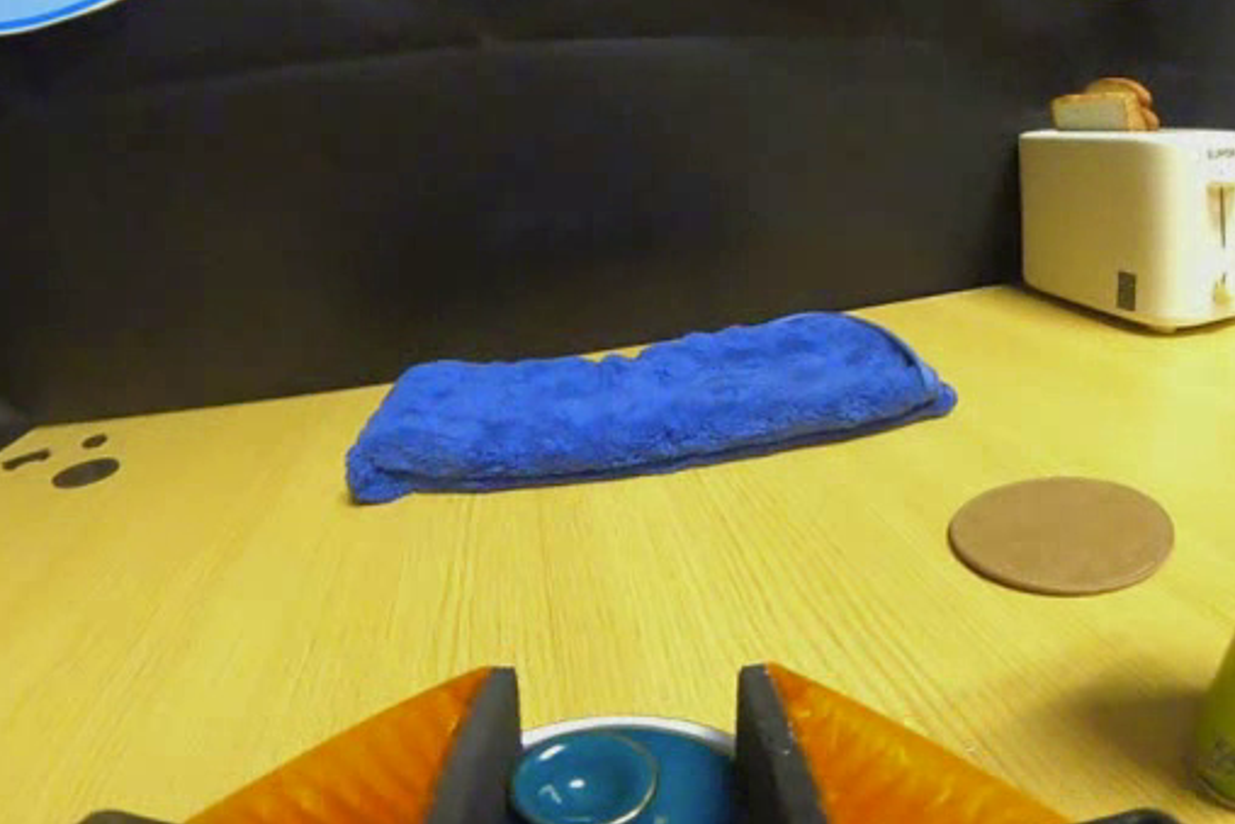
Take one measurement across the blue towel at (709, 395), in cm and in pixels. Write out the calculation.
True size ~ 34.5 cm
Edge pixels: (359, 441), (928, 367)
Apparent size = sqrt((928 - 359)**2 + (441 - 367)**2) = 574 px
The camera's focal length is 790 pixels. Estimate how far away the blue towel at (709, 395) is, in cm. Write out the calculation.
Depth = focal length * true size / apparent size = 790 * 34.5 / 574 = 47.5 cm
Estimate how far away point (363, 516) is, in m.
0.411
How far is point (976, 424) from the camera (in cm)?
42.7
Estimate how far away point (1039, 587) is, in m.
0.247
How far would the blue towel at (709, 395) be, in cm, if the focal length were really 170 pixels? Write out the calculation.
Depth = focal length * true size / apparent size = 170 * 34.5 / 574 = 10.2 cm
